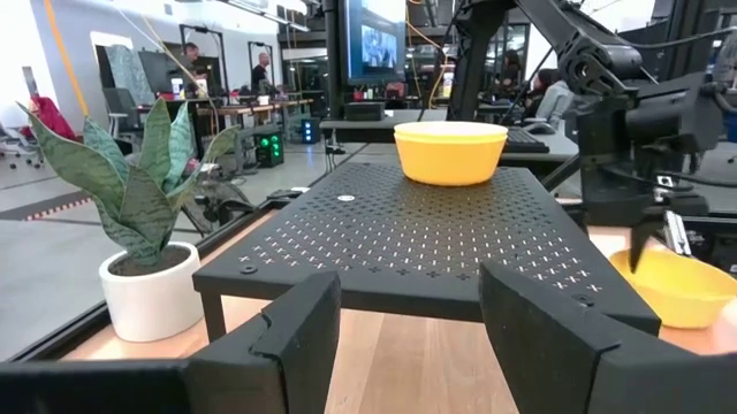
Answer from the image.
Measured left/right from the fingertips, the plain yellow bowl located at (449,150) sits 65 mm to the right.
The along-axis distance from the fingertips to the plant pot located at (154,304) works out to 220 mm.
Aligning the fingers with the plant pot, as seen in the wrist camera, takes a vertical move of 160 mm down.
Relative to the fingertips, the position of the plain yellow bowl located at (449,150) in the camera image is higher.
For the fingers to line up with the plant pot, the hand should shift 229 mm to the left.
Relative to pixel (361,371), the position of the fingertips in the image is higher.
